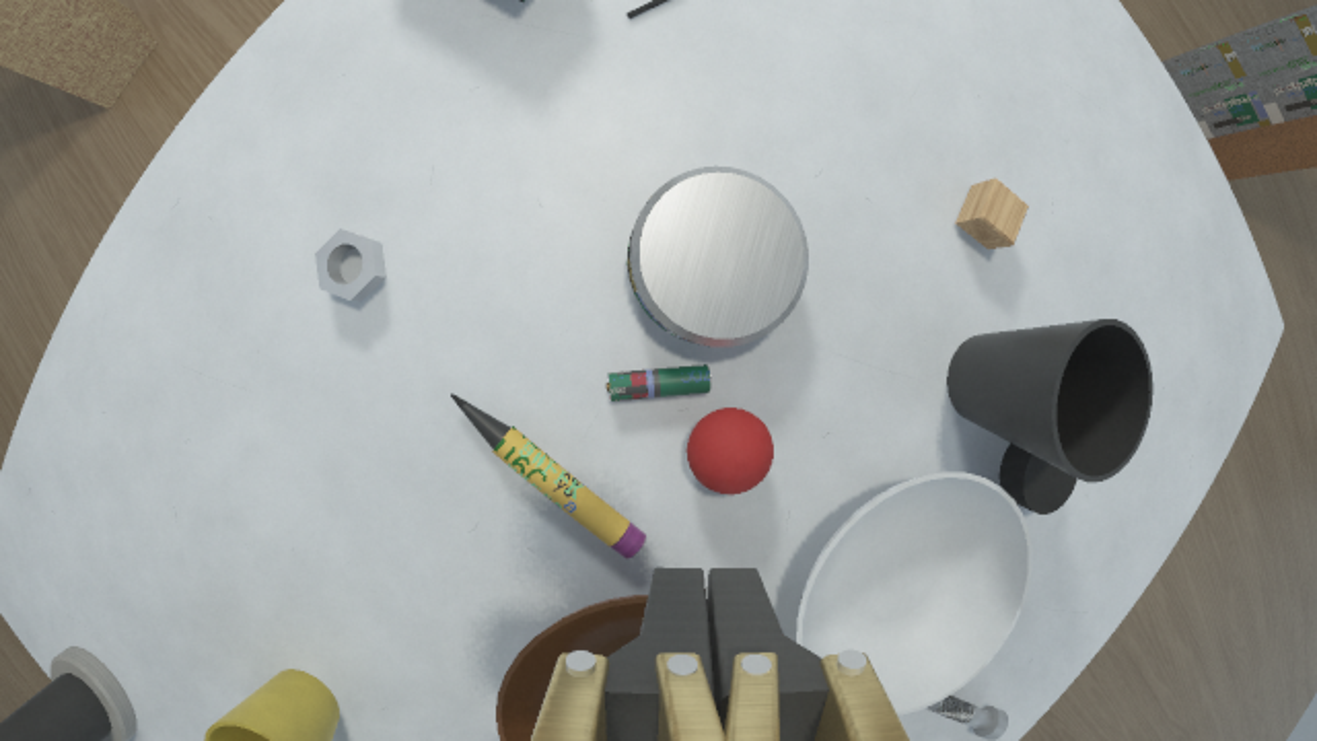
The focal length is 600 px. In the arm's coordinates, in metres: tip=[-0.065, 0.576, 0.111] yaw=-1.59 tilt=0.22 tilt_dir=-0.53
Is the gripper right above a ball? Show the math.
Ball: at (729, 451)
Going straight down, the gripper lands at: (637, 431)
Gap right in the image ≈ 0.039 m
Gap up in the image ≈ -0.001 m
Image right, in the arm's axes = (cos(yaw), sin(yaw)) = (cos(-1.59), sin(-1.59)) = (-0.019, -1.000)
Image up, in the arm's axes = (-sin(yaw), cos(yaw)) = (1.000, -0.019)
Move = gap right × image right + gap up × image up = 0.039 × (-0.019, -1.000) + (-0.001) × (1.000, -0.019) = (-0.002, -0.039) m
Goal = tip + move = (-0.065, 0.576) + (-0.002, -0.039) = (-0.067, 0.537) m
Distance to move = √((-0.002)² + (-0.039)²) = 0.039 m
Lined up (within 0.02 m)? 0.039 ≥ 0.02, so no
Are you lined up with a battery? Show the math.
Battery: at (659, 383)
Going straight down, the gripper lands at: (637, 431)
Gap right in the image ≈ 0.009 m
Gap up in the image ≈ 0.026 m
Image right, in the arm's axes = (cos(yaw), sin(yaw)) = (cos(-1.59), sin(-1.59)) = (-0.019, -1.000)
Image up, in the arm's axes = (-sin(yaw), cos(yaw)) = (1.000, -0.019)
Move = gap right × image right + gap up × image up = 0.009 × (-0.019, -1.000) + 0.026 × (1.000, -0.019) = (0.026, -0.009) m
Goal = tip + move = (-0.065, 0.576) + (0.026, -0.009) = (-0.039, 0.567) m
Distance to move = √(0.026² + (-0.009)²) = 0.028 m
Lined up (within 0.02 m)? 0.028 ≥ 0.02, so no
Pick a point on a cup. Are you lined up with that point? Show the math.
Cup: at (1089, 396)
Going straight down, the gripper lands at: (637, 431)
Gap right in the image ≈ 0.237 m
Gap up in the image ≈ 0.028 m
Image right, in the arm's axes = (cos(yaw), sin(yaw)) = (cos(-1.59), sin(-1.59)) = (-0.019, -1.000)
Image up, in the arm's axes = (-sin(yaw), cos(yaw)) = (1.000, -0.019)
Move = gap right × image right + gap up × image up = 0.237 × (-0.019, -1.000) + 0.028 × (1.000, -0.019) = (0.023, -0.238) m
Goal = tip + move = (-0.065, 0.576) + (0.023, -0.238) = (-0.042, 0.338) m
Distance to move = √(0.023² + (-0.238)²) = 0.239 m
Lined up (within 0.02 m)? 0.239 ≥ 0.02, so no
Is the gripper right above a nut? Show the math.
Nut: at (334, 260)
Going straight down, the gripper lands at: (637, 431)
Gap right in the image ≈ -0.160 m
Gap up in the image ≈ 0.085 m
Image right, in the arm's axes = (cos(yaw), sin(yaw)) = (cos(-1.59), sin(-1.59)) = (-0.019, -1.000)
Image up, in the arm's axes = (-sin(yaw), cos(yaw)) = (1.000, -0.019)
Move = gap right × image right + gap up × image up = -0.160 × (-0.019, -1.000) + 0.085 × (1.000, -0.019) = (0.088, 0.158) m
Goal = tip + move = (-0.065, 0.576) + (0.088, 0.158) = (0.023, 0.734) m
Distance to move = √(0.088² + 0.158²) = 0.181 m
Lined up (within 0.02 m)? 0.181 ≥ 0.02, so no
